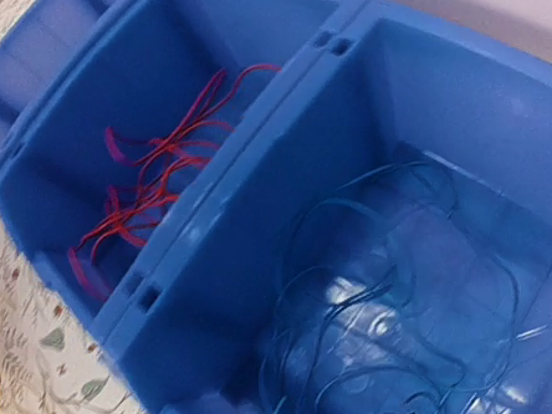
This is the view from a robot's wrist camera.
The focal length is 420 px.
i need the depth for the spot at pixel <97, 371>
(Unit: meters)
0.284 meters

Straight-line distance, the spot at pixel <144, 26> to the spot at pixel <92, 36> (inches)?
1.5 inches

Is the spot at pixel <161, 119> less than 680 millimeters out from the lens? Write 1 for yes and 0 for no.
1

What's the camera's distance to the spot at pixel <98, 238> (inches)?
12.3 inches

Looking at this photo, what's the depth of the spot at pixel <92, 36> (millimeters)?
245 millimeters

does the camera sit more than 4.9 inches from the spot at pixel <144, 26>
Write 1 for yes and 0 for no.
1

